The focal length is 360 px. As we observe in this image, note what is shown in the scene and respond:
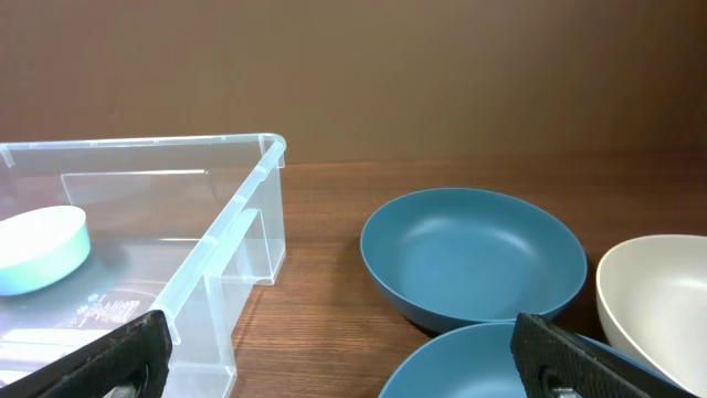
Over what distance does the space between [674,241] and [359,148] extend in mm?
422

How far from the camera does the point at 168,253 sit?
1.399 feet

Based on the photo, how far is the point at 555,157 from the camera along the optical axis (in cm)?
58.8

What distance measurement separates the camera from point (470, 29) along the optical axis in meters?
0.513

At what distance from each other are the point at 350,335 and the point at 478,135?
1.368 ft

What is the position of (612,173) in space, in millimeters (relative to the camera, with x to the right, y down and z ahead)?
(392, -37, 531)

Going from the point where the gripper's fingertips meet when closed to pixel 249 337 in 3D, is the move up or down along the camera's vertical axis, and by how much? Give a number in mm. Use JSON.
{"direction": "down", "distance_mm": 89}

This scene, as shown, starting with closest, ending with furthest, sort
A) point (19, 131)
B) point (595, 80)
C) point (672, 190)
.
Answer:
point (672, 190), point (595, 80), point (19, 131)

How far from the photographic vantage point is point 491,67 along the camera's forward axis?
21.17 inches

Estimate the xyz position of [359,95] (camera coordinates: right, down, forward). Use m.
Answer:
(0.015, -0.162, 0.569)

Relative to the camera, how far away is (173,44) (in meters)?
0.544

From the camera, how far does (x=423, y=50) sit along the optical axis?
53.0 cm

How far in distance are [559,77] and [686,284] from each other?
343mm

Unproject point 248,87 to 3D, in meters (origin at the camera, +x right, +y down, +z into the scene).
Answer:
(-0.164, -0.175, 0.572)

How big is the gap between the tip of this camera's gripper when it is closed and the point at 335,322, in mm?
242

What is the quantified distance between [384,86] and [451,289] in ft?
1.113

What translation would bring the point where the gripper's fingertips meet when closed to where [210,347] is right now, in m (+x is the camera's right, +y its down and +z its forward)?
(-0.097, 0.070, 0.154)

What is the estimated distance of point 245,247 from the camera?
0.308 meters

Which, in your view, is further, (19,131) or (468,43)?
(19,131)

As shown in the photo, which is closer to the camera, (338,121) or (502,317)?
(502,317)

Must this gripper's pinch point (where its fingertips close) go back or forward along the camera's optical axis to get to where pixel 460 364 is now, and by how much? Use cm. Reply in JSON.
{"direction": "forward", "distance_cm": 15.3}

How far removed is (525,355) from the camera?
0.090 m

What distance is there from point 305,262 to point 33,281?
277 mm

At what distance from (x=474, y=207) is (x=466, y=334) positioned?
0.205 m

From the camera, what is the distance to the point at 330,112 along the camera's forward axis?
23.03 inches

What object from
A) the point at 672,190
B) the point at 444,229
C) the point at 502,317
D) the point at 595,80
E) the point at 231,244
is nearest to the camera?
the point at 231,244

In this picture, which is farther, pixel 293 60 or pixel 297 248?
pixel 293 60
